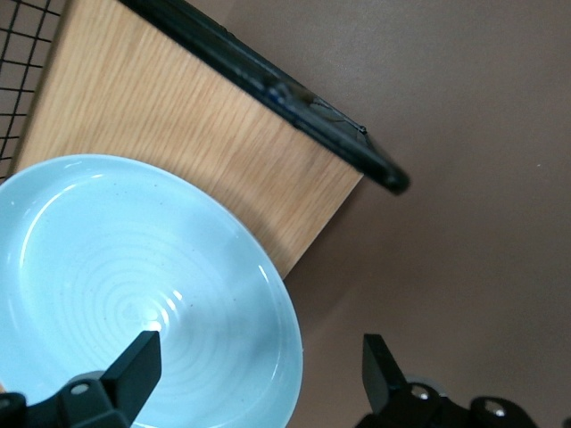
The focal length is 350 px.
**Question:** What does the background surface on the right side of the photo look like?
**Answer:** It is a plain, smooth, brownish surface.

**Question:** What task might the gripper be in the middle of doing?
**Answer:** It may be reaching for or moving the plate, though a single photo can't confirm which.

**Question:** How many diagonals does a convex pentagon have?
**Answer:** A convex pentagon has five diagonals.

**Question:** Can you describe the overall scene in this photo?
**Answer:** A shiny, round, light blue plate sits at the lower left, overlapping a light wood-grain surface with a long black piece along its edge. Part of a black wire grid shows in the top left corner, and a plain brownish surface fills the right side. Two black gripper fingers reach in from the bottom.

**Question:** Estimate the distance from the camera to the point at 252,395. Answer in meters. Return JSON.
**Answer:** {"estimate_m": 0.187}

